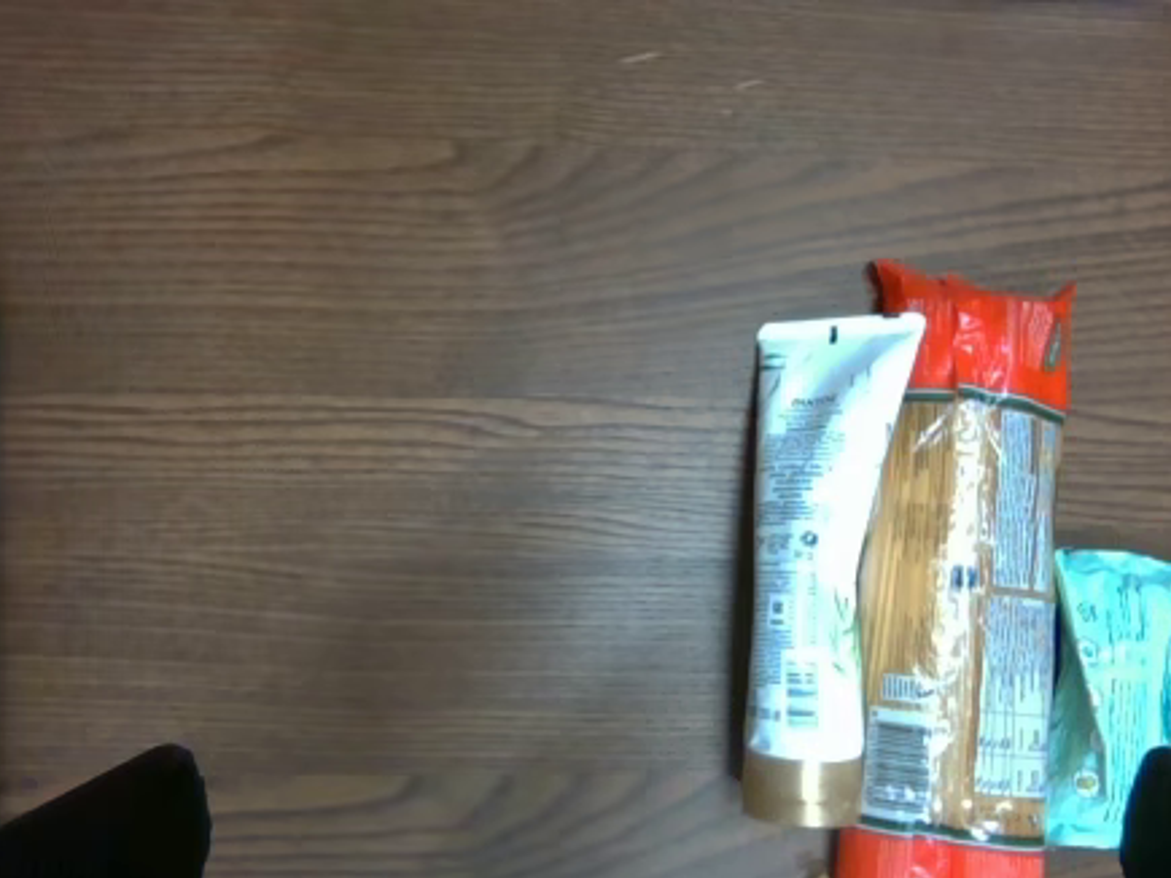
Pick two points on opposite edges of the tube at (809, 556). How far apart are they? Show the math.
Physical size ≈ 20.8 cm
Edge pixels: (773, 819), (843, 318)
Size in pixels = √((843 - 773)² + (819 - 318)²) = 506 px
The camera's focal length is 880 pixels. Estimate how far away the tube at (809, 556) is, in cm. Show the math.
Depth = focal length × physical size / size in pixels = 880 × 20.8 / 506 = 36.2 cm
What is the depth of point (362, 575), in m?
0.376
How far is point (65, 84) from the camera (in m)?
0.393
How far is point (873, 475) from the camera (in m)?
0.356
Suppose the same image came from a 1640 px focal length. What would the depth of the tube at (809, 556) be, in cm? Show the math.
Depth = focal length × physical size / size in pixels = 1640 × 20.8 / 506 = 67.4 cm
